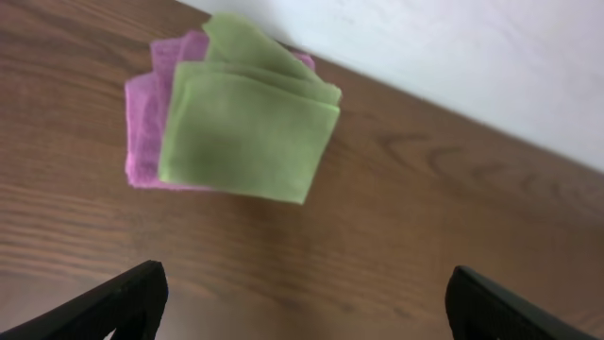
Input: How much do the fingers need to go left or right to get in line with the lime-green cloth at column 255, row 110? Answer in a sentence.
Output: Lining my fingers up with the lime-green cloth at column 255, row 110 takes a sideways move of 45 mm left.
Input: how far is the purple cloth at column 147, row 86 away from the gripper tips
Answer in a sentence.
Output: The gap between the jaw tips and the purple cloth at column 147, row 86 is about 295 mm.
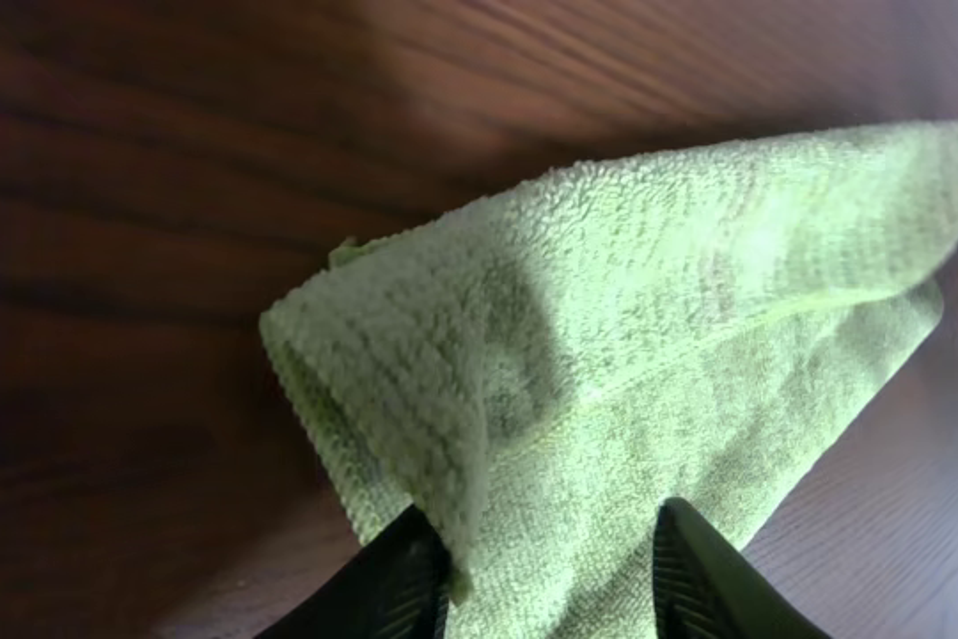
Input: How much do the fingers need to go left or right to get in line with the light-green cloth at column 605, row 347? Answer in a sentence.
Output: Lining my fingers up with the light-green cloth takes a sideways move of 14 mm right.
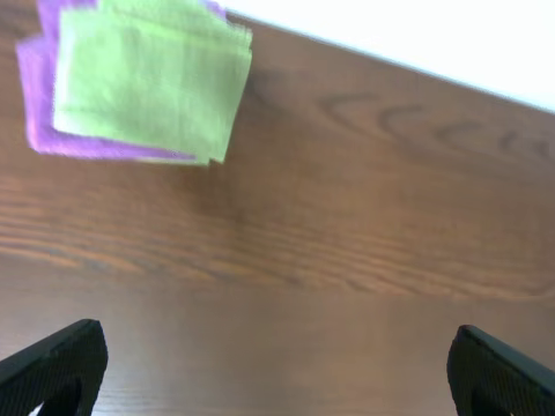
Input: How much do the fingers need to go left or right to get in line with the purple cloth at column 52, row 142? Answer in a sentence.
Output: Lining my fingers up with the purple cloth at column 52, row 142 takes a sideways move of 201 mm left.
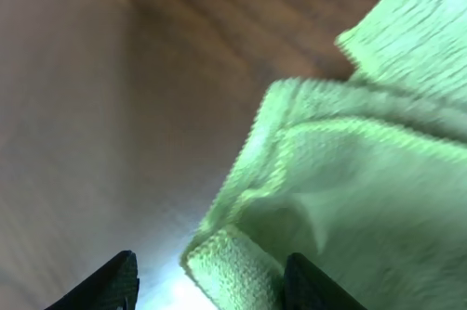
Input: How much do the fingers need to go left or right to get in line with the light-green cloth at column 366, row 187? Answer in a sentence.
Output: Lining my fingers up with the light-green cloth takes a sideways move of 56 mm right.
